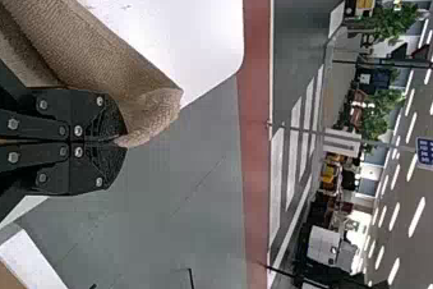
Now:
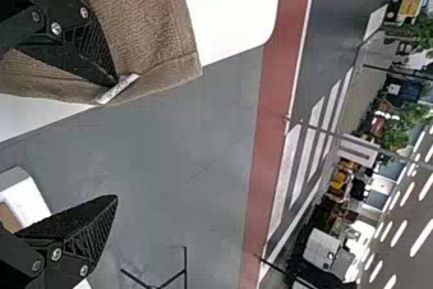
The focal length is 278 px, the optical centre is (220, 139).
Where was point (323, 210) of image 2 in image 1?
[319, 206]
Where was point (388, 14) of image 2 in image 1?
[347, 10]
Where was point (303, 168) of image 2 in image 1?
[292, 169]
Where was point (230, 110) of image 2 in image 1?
[213, 126]
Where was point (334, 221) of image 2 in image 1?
[331, 215]
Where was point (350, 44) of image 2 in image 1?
[317, 43]
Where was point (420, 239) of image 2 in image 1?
[415, 219]
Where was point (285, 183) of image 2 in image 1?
[278, 186]
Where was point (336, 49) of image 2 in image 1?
[304, 50]
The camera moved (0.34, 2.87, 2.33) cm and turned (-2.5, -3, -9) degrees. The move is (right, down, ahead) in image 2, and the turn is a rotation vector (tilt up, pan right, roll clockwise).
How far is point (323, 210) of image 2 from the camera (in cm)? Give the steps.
Match in image 1: (319, 206)
Lens distortion: small
Corrected for the turn = (319, 206) rotated by (2.5, 3, 9) degrees = (324, 210)
Parallax in x = 324 − 323 = 1 px, too small to triangulate
Depth ≈ 892.3 cm
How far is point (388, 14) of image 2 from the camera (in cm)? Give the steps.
Match in image 1: (347, 10)
Lens distortion: small
Corrected for the turn = (347, 10) rotated by (2.5, 3, 9) degrees = (389, 15)
Parallax in x = 389 − 388 = 1 px, too small to triangulate
Depth ≈ 732.7 cm
